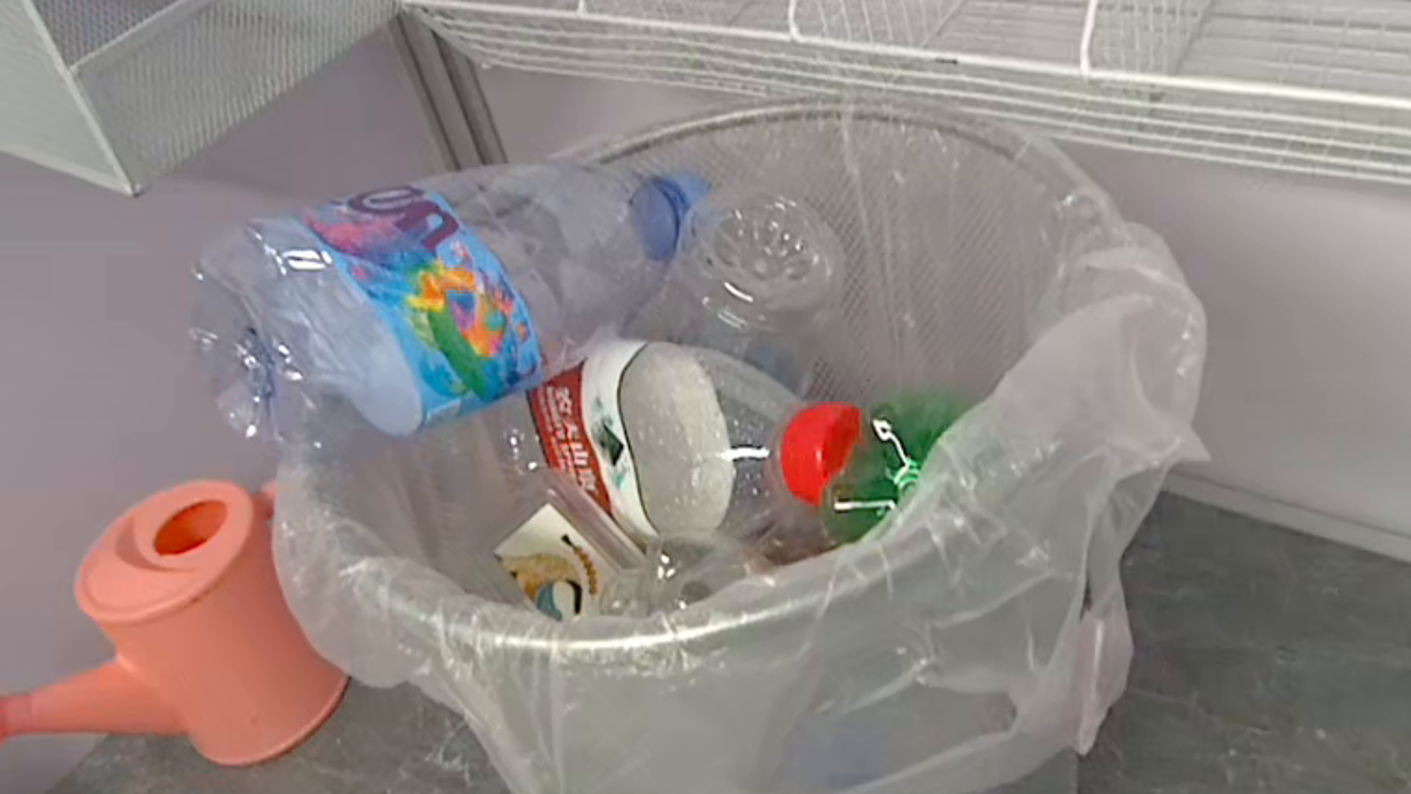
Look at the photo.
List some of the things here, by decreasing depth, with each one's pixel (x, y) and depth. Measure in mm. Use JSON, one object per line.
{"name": "clear plastic bottle", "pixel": [755, 277], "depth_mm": 505}
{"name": "clear plastic bottle", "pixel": [681, 445], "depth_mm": 437}
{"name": "clear plastic bottle", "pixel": [413, 307], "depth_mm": 389}

